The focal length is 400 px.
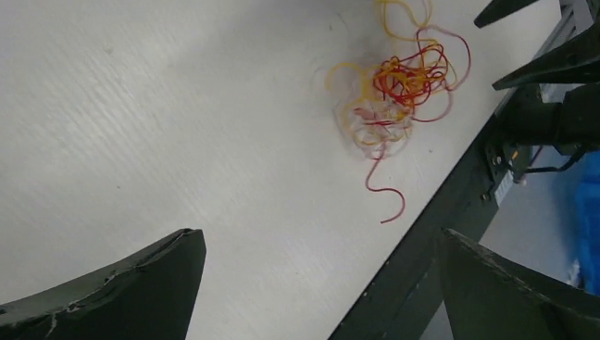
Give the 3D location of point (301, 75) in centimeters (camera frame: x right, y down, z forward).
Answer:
(0.2, -7.8, 34.0)

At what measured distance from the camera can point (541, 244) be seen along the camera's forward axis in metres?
0.70

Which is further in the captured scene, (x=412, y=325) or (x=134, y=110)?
(x=412, y=325)

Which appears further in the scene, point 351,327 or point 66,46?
point 351,327

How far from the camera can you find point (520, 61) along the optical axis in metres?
0.59

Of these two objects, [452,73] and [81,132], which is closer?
[81,132]

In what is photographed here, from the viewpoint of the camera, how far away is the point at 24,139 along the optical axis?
0.743ft

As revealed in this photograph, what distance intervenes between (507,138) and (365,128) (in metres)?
0.29

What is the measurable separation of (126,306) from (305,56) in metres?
0.28

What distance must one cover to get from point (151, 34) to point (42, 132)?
0.09 metres

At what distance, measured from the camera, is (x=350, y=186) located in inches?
15.14

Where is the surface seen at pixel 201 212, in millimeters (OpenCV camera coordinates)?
(-70, 31, 292)

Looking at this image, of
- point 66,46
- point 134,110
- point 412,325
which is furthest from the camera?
point 412,325

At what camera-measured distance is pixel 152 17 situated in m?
0.26

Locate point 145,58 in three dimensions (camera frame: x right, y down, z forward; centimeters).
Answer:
(-9.7, -7.0, 26.3)

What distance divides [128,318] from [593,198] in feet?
2.94

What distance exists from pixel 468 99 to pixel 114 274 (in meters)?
0.50

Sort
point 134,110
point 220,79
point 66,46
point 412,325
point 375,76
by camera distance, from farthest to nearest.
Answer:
1. point 412,325
2. point 375,76
3. point 220,79
4. point 134,110
5. point 66,46

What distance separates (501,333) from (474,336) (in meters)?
0.02

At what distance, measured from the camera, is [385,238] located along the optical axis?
422 millimetres

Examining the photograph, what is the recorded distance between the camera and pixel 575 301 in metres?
0.08

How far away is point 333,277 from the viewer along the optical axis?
379 mm

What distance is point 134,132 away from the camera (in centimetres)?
26.1
